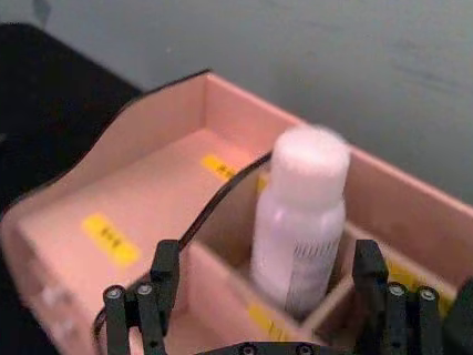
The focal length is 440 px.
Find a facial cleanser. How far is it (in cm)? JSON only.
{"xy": [299, 221], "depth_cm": 20.1}
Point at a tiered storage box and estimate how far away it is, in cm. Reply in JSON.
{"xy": [144, 175], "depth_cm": 33.6}
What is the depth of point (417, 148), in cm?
36.6
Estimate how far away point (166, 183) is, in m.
0.331
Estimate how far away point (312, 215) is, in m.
0.200
